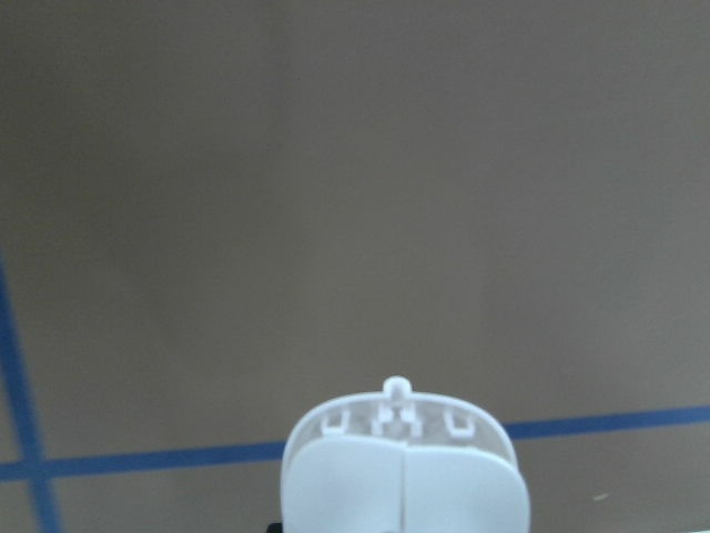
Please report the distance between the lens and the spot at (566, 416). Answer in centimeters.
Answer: about 25.8 centimetres
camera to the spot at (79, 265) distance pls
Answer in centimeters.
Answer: about 21.1 centimetres
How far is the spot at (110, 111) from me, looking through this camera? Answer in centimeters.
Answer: about 19.2 centimetres
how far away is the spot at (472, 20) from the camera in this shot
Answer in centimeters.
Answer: about 18.7 centimetres
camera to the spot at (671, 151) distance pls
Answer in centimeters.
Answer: about 21.3 centimetres
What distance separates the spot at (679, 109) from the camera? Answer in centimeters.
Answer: about 20.6 centimetres
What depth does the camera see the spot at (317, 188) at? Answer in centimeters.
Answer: about 20.9 centimetres
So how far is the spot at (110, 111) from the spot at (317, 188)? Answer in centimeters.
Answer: about 8.2 centimetres
